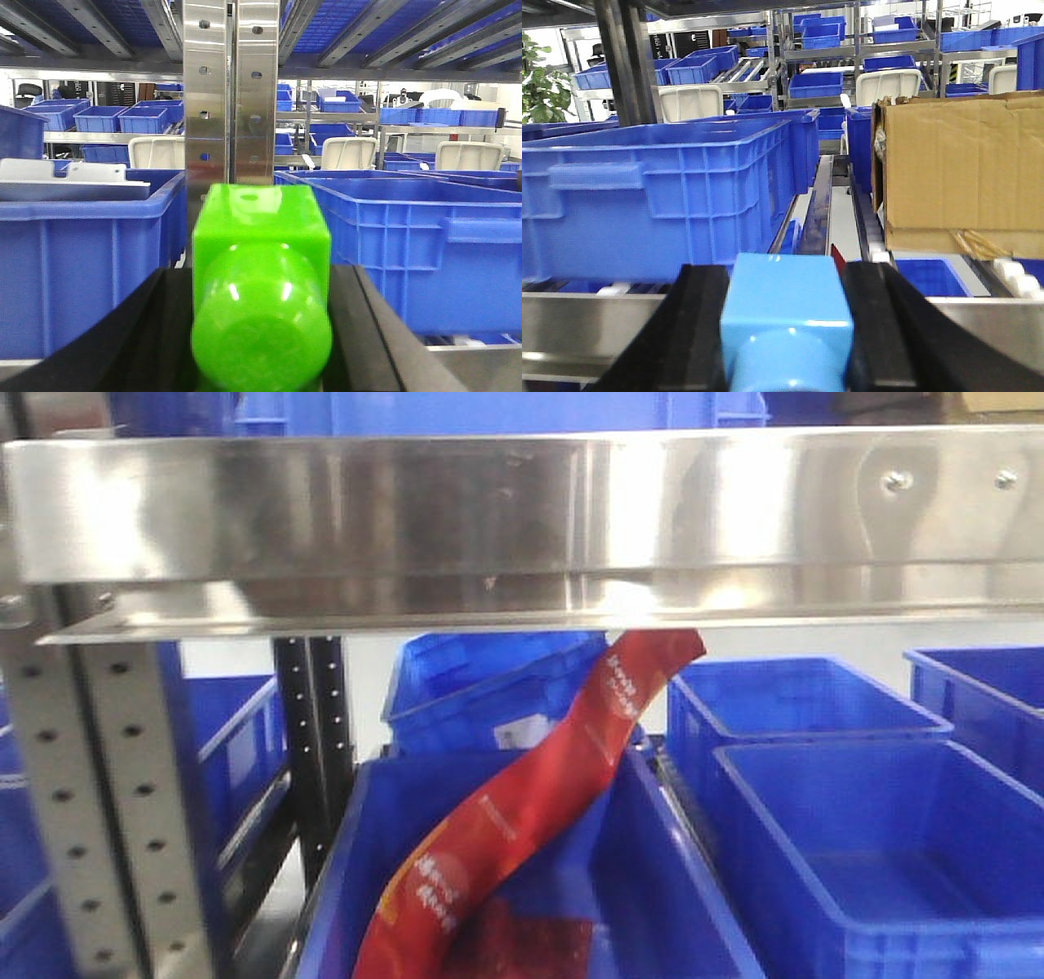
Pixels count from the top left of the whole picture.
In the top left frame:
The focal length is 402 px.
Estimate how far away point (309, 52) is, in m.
1.147
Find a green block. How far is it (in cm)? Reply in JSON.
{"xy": [261, 270], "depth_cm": 7.8}
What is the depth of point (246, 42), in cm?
41.9
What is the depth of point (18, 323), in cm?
37.2
